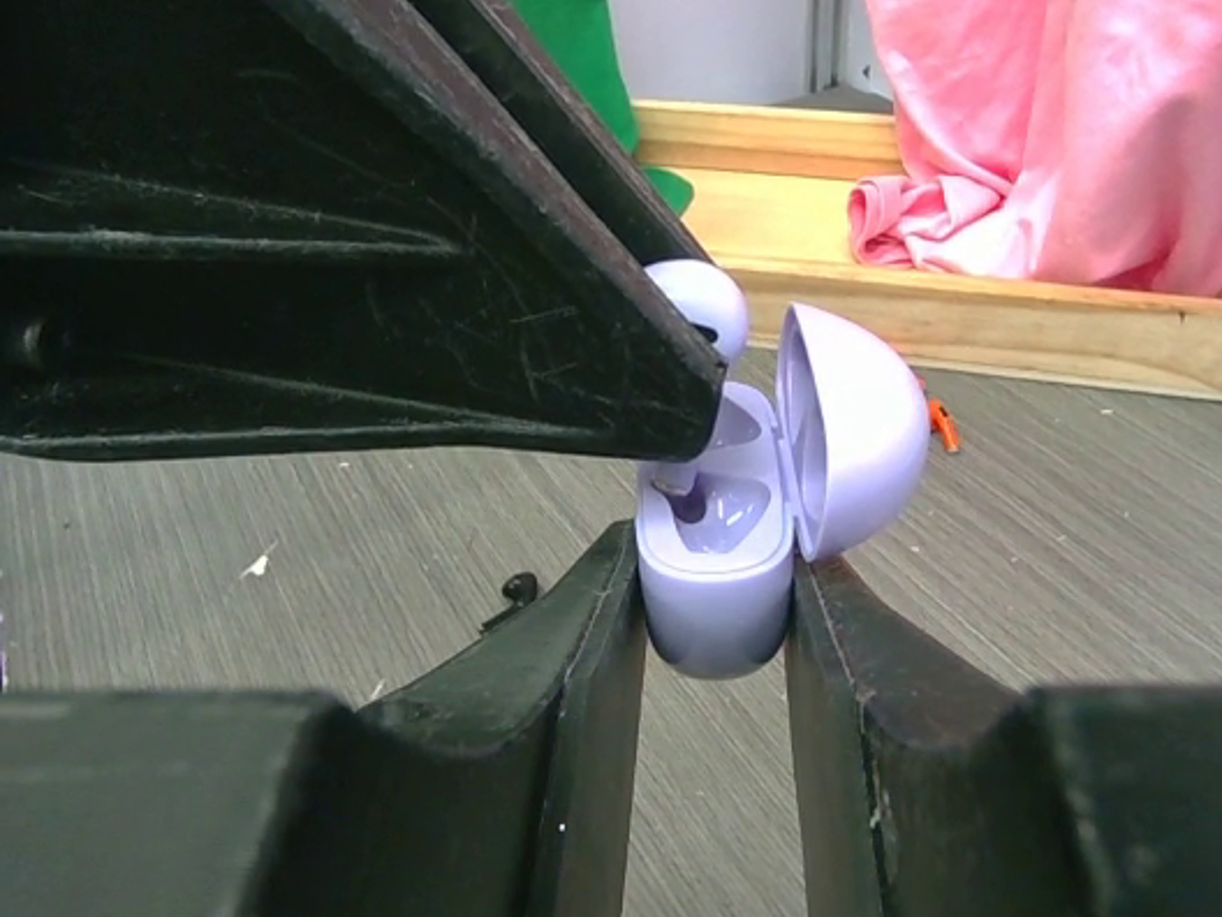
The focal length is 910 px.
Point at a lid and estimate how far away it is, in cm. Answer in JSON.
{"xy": [850, 404], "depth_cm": 11.2}
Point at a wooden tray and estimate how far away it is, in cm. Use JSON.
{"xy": [774, 172], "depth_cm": 68.4}
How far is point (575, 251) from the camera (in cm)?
9.2
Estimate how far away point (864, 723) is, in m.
0.070
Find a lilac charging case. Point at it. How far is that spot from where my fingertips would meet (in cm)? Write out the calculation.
Where the fingertips would meet: at (714, 545), depth ≈ 14.9 cm
Lilac charging case: at (815, 473), depth ≈ 11.2 cm
Ahead = object depth − fingertip depth = 11.2 − 14.9 = -3.7 cm
Right of the fingertips ≈ 1.3 cm
Down from the fingertips ≈ -1.3 cm
Straight-line distance = √(ahead² + right² + down²) = √((-3.7)² + 1.3² + (-1.3)²) = 4.1 cm
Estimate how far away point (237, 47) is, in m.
0.078
